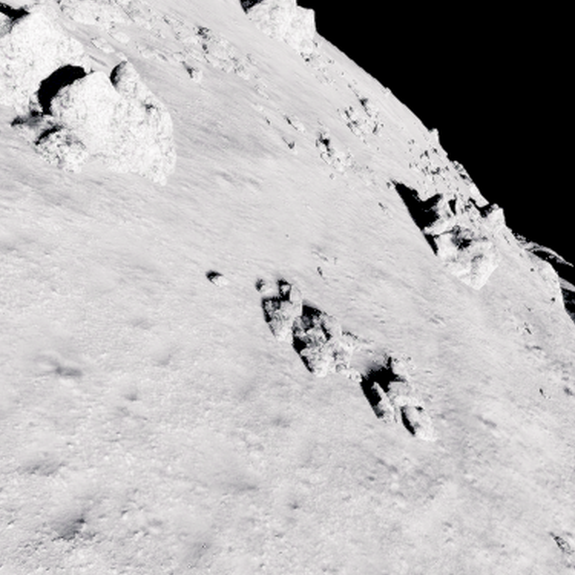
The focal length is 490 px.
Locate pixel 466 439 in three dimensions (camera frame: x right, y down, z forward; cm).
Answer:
(635, 542, 1789)

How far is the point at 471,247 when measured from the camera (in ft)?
104

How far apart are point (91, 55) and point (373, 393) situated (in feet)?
54.4

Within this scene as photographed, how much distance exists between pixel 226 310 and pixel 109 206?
439 centimetres

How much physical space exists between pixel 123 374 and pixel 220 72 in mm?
21023

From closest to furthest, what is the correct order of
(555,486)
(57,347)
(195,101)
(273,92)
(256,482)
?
(57,347)
(256,482)
(555,486)
(195,101)
(273,92)

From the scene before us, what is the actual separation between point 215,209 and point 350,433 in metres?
8.83

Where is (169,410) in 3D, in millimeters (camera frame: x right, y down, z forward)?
(-2508, 2576, 10174)

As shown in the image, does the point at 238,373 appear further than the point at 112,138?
No

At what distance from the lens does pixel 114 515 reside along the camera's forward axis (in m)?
7.88

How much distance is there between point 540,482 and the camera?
63.4 ft

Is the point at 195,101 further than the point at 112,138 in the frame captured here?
Yes

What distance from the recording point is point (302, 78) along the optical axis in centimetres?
3564

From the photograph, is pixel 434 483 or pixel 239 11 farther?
pixel 239 11

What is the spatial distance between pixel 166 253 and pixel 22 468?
24.3 ft

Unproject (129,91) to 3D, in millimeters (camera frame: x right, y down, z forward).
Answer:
(-4939, -6100, 15022)

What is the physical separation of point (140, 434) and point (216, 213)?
375 inches

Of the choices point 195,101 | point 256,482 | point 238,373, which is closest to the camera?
point 256,482

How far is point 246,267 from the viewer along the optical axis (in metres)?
16.1

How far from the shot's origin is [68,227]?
1190 cm

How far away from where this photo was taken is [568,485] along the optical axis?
20.7 metres

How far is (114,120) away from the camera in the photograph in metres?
14.1

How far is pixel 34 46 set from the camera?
1351 cm
